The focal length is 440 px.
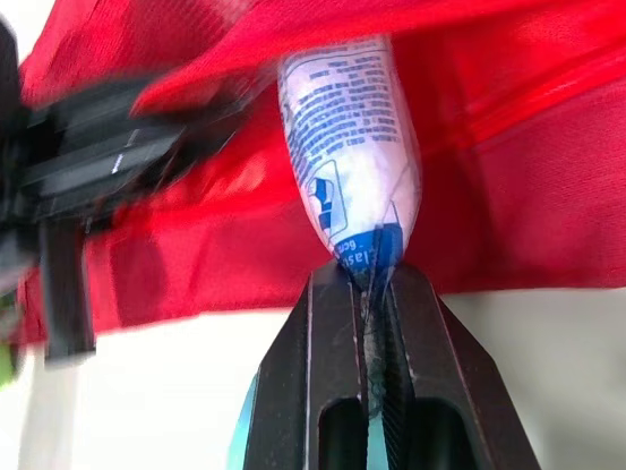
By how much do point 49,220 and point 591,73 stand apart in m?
0.144

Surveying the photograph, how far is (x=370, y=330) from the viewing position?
3.03 inches

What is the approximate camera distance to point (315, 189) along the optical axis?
86 millimetres

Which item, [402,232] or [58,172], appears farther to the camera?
[58,172]

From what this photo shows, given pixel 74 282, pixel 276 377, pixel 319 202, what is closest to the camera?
pixel 276 377

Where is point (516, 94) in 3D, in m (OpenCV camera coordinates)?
(0.046, -0.032, 0.100)

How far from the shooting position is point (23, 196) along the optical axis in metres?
0.120

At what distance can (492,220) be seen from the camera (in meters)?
0.104

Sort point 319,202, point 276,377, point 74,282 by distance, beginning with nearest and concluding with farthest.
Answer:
point 276,377 < point 319,202 < point 74,282

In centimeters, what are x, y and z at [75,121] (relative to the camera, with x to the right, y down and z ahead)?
(-6.3, -3.0, 11.7)

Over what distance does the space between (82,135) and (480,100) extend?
101 millimetres

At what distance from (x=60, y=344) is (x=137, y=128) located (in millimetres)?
80

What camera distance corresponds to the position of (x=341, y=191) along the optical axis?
0.272 ft

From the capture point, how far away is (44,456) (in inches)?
11.10

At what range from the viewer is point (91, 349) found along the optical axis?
147mm

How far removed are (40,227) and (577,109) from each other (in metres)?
0.144

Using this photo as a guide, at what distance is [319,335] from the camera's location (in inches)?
2.57

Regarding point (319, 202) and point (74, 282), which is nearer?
point (319, 202)

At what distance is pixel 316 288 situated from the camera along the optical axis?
7.5 centimetres

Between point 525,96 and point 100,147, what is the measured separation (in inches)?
4.05

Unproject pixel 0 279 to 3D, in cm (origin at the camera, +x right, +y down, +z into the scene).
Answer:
(-10.0, 1.4, 13.9)

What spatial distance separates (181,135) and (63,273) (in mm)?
66

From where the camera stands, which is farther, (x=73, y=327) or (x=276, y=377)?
(x=73, y=327)
